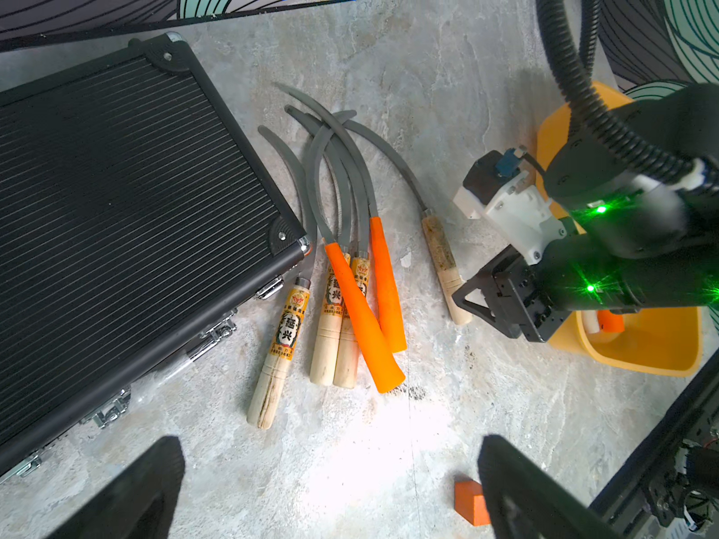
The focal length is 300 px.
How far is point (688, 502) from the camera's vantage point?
1.617ft

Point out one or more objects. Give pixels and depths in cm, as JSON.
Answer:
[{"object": "black case", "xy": [91, 232], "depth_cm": 19.6}]

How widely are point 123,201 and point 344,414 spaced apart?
27.1 cm

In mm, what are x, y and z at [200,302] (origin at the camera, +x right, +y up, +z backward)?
(-122, -24, -219)

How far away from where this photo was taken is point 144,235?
210 mm

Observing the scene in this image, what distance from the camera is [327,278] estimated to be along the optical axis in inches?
12.82

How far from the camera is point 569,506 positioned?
6.9cm

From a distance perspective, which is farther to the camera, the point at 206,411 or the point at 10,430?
the point at 206,411

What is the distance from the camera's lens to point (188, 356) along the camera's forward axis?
250 mm

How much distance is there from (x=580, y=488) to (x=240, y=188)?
1.844ft

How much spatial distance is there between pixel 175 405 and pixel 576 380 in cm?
52.0

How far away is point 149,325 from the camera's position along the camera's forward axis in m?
0.20

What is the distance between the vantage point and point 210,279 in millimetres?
224

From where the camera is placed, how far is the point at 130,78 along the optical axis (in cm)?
21.8

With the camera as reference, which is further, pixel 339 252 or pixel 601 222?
pixel 339 252

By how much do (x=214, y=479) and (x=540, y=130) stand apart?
1.924ft

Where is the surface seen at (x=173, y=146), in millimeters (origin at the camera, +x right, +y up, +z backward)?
(-147, 91, -226)

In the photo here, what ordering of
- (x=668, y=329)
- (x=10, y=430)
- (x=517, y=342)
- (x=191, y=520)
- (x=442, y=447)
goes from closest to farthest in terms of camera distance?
(x=10, y=430) → (x=191, y=520) → (x=442, y=447) → (x=517, y=342) → (x=668, y=329)
